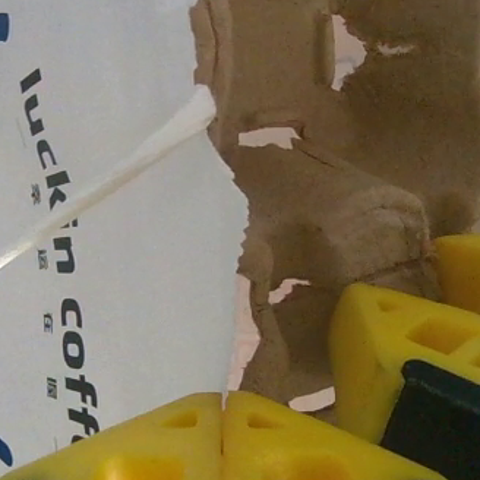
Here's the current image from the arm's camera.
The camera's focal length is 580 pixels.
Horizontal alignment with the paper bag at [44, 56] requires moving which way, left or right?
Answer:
Left.
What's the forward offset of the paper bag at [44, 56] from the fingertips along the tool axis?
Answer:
7 centimetres.
